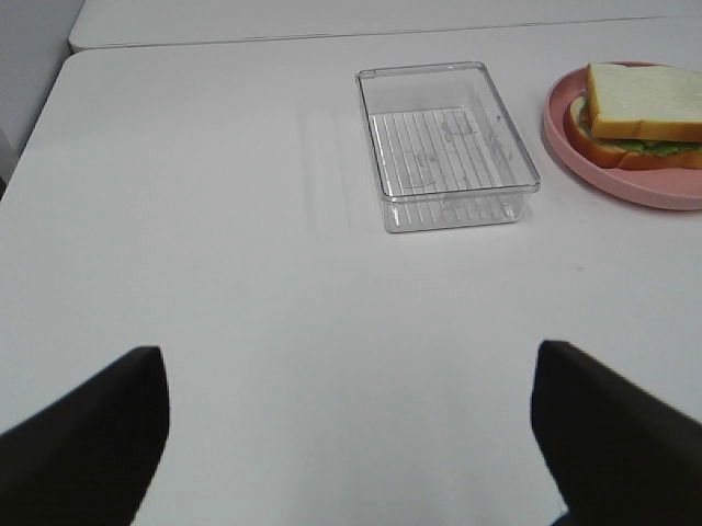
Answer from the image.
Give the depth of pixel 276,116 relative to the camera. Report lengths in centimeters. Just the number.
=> 59
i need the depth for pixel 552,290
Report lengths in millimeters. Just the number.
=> 435
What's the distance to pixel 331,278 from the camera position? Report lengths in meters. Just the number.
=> 0.44
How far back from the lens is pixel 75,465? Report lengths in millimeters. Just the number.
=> 83
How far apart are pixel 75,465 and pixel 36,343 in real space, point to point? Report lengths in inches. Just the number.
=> 15
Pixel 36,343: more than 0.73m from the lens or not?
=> no
